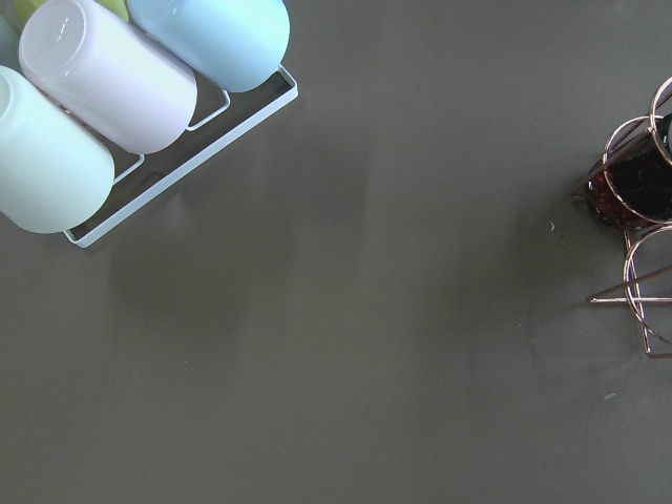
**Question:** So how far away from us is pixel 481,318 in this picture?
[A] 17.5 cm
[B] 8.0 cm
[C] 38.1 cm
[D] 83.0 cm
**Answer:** C

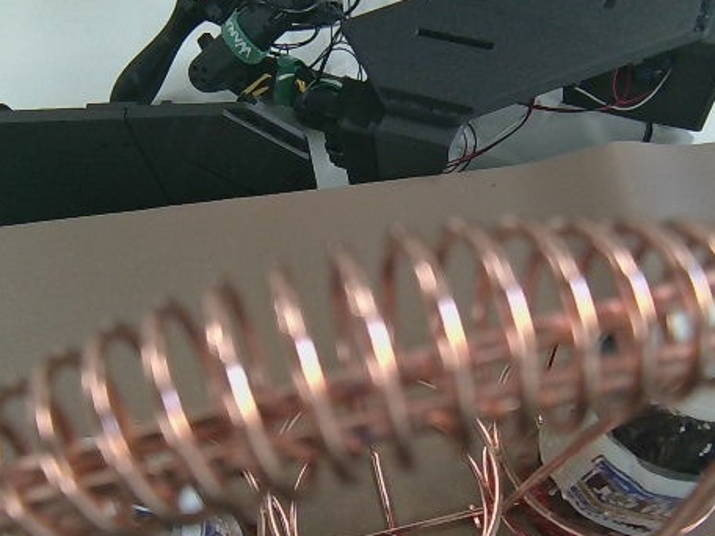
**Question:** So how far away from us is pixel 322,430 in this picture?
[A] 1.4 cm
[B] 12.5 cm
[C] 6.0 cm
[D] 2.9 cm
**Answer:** C

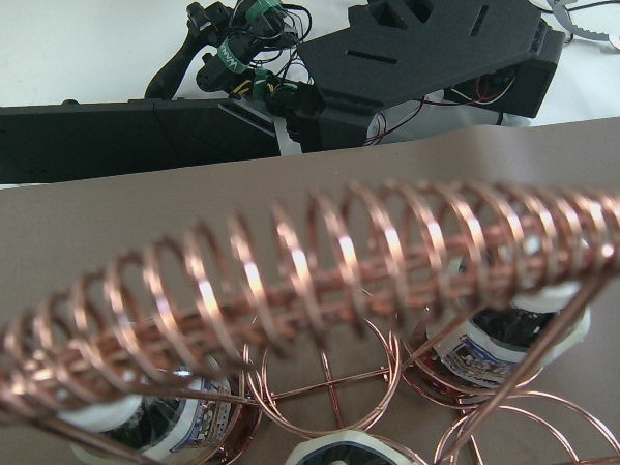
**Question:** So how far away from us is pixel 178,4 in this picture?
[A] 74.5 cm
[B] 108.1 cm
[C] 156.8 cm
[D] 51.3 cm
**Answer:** A

